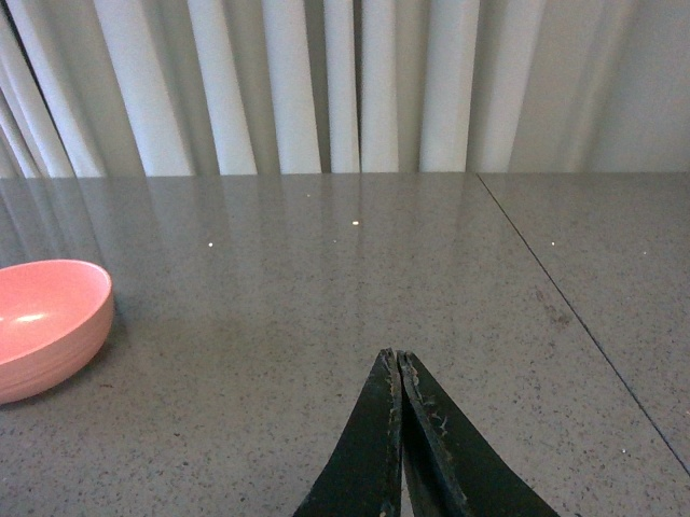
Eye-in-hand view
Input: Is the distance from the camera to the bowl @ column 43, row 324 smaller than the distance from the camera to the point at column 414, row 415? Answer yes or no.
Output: No.
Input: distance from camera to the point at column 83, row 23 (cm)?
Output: 58.8 centimeters.
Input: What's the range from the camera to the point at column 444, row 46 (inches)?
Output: 24.0 inches.
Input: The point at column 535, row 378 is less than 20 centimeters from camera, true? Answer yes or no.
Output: No.
